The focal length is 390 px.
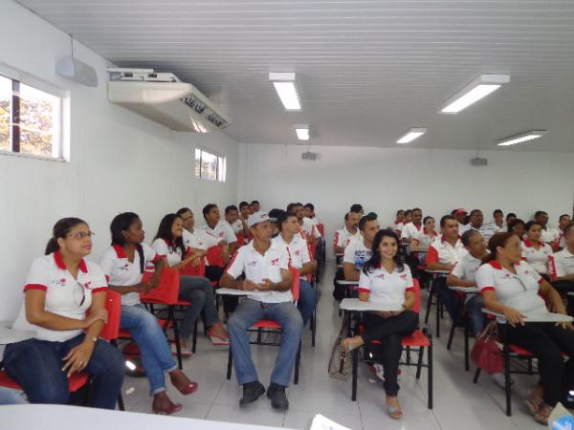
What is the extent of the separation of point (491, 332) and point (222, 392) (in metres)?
2.08

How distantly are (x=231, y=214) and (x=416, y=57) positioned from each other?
353cm

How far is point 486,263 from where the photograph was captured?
314 centimetres

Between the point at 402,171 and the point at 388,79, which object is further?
the point at 402,171

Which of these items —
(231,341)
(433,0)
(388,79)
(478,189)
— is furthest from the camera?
(478,189)

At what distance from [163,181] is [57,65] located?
222 centimetres

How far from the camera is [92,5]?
2609 millimetres

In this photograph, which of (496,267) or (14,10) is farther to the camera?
(496,267)

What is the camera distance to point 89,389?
88.2 inches

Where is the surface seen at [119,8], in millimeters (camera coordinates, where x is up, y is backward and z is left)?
(1409, -2656, 1142)

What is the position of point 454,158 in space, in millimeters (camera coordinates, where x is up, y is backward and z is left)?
(1381, -9469, -4072)

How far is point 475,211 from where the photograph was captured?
20.9 feet

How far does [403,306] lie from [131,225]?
2.20m

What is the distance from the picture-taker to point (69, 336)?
224cm

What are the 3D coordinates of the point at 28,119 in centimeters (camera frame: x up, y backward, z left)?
(68, -279, 185)

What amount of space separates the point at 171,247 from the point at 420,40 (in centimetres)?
289

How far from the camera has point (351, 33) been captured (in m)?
2.97

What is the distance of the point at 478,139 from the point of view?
25.7 ft

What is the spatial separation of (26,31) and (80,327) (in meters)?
2.02

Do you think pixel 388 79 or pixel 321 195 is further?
pixel 321 195

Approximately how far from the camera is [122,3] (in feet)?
8.50

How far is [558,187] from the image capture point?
9.38m

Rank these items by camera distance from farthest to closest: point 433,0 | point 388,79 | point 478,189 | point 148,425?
point 478,189
point 388,79
point 433,0
point 148,425
